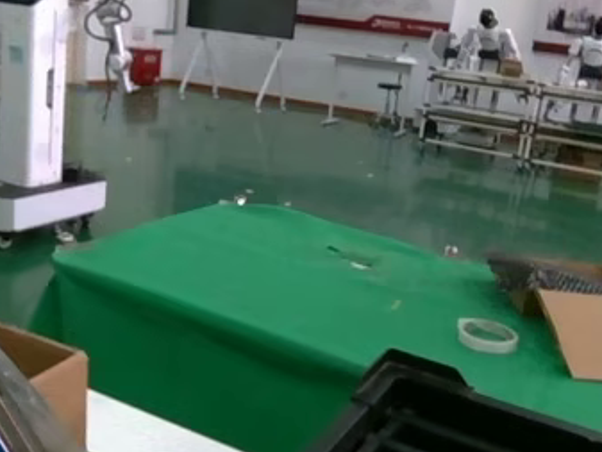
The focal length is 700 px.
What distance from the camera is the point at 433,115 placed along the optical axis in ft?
21.638

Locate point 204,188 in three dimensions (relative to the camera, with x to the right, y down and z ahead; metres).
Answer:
(-0.618, -0.243, 4.509)

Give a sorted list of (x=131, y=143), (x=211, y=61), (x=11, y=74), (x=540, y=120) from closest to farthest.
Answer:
(x=11, y=74)
(x=131, y=143)
(x=540, y=120)
(x=211, y=61)

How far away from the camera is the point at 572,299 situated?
3.683ft

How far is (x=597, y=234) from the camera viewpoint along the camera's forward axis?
4.467 meters

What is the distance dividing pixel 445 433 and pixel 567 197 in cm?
520.4

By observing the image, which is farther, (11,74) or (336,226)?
(11,74)

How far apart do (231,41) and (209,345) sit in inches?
272.66

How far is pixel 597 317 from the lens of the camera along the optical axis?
1091 millimetres

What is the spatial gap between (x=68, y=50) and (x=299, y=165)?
8.084ft

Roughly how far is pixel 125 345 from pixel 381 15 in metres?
6.463

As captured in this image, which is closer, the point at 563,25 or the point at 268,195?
the point at 268,195

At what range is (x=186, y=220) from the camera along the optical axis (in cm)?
148.7

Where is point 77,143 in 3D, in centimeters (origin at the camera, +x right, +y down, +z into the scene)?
(-164.3, -60.7, 515.5)

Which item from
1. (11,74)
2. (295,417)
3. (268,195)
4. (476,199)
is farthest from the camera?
(476,199)

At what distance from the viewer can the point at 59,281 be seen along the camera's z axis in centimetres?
118.7

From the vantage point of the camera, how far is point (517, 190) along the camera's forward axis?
5359mm

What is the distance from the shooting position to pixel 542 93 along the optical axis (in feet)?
19.737

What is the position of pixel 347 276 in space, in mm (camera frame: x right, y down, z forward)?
(84, 90, 1276)

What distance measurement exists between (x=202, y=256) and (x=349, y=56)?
614.9 cm

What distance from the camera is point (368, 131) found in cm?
701.0

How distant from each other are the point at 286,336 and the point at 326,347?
0.197 ft

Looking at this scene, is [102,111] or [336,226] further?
[102,111]
